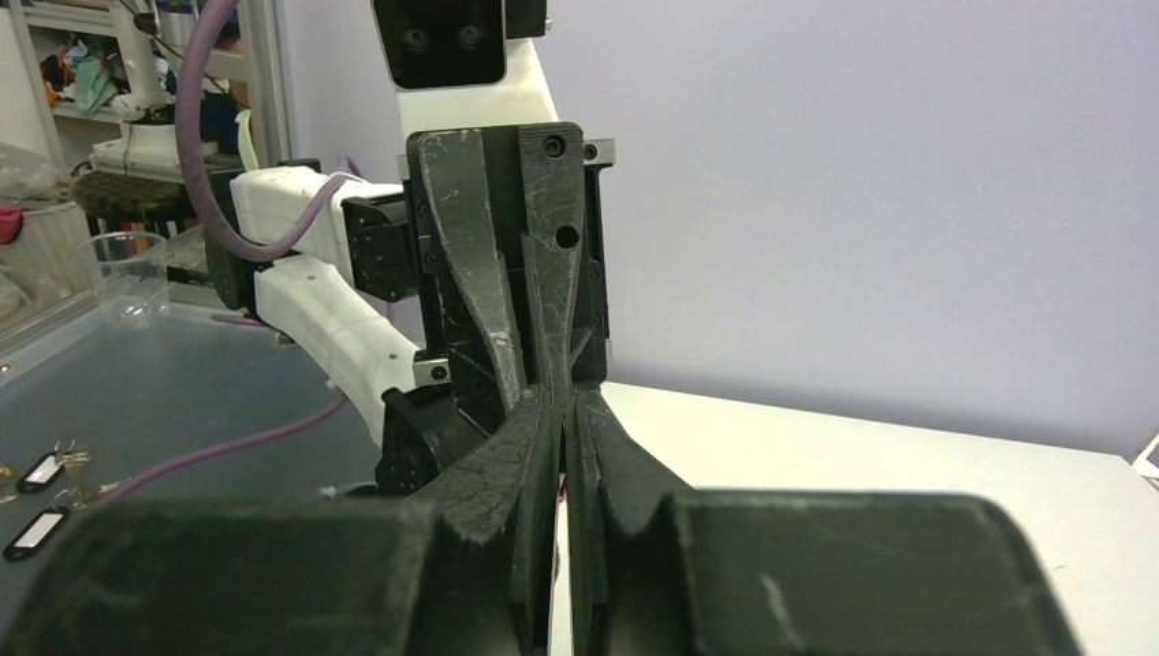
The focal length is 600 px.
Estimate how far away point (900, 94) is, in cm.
55.0
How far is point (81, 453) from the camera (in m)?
0.508
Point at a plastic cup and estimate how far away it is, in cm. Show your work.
Position in the image: (122, 256)
Opposite edges: (121, 233), (126, 327)
Size in pixels = sqrt((126 - 121)**2 + (327 - 233)**2) = 94 px
Physical size ~ 11.4 cm
Depth = focal length * physical size / size in pixels = 600 * 11.4 / 94 = 72.8 cm
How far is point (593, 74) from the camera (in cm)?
56.9
